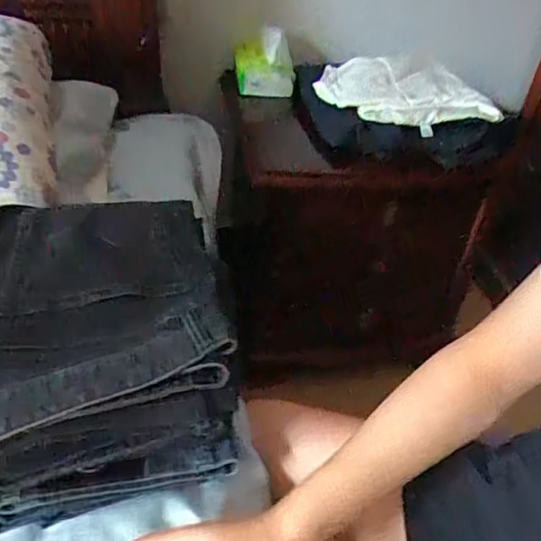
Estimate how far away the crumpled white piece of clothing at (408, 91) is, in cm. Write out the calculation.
Opposite edges: (325, 67), (502, 120)
True size ~ 32.2 cm
Size in pixels = sqrt((502 - 325)**2 + (120 - 67)**2) = 185 px
Focal length ~ 550 px
Distance = focal length * true size / size in pixels = 550 * 32.2 / 185 = 95.7 cm
